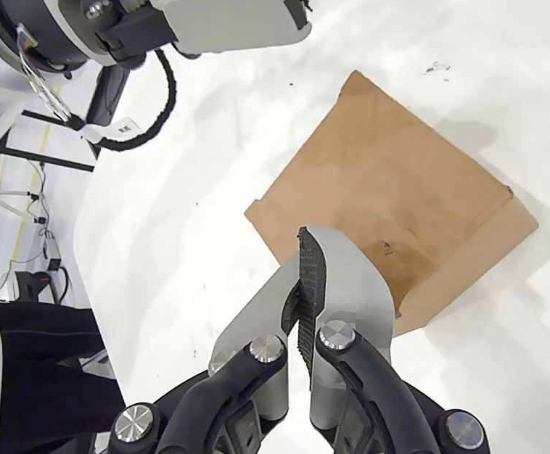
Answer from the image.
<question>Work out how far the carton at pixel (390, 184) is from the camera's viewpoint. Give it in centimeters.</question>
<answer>12.7 cm from the camera.</answer>
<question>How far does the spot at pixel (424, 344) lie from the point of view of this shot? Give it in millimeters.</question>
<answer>It's 186 mm away.</answer>
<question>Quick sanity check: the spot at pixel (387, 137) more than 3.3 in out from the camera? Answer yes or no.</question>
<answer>yes</answer>
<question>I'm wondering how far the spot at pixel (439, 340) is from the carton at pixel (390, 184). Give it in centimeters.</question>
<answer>Roughly 10.6 cm in a straight line.</answer>
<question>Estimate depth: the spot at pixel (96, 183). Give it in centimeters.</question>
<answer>It's roughly 54.8 cm from the lens.</answer>
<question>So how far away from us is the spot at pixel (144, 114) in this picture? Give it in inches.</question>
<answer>17.8 in from the camera.</answer>
